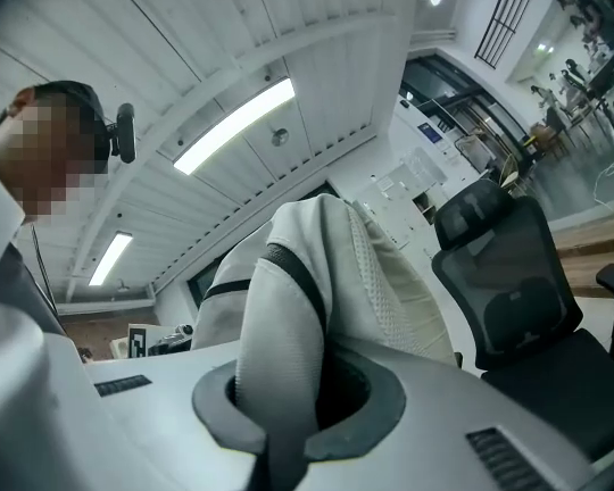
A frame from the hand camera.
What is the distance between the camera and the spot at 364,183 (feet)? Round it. ~9 feet
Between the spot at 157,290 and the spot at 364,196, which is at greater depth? the spot at 157,290
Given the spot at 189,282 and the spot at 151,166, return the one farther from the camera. the spot at 189,282
